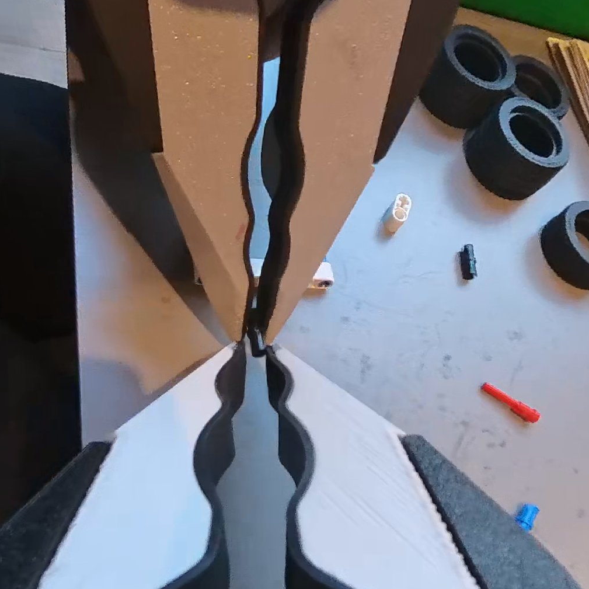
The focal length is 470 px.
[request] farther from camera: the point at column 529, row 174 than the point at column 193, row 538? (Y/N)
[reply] Y
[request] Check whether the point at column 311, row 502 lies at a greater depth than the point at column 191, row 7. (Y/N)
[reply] N
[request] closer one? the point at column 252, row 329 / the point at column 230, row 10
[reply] the point at column 230, row 10
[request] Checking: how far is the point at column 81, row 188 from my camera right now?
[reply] 0.182 m
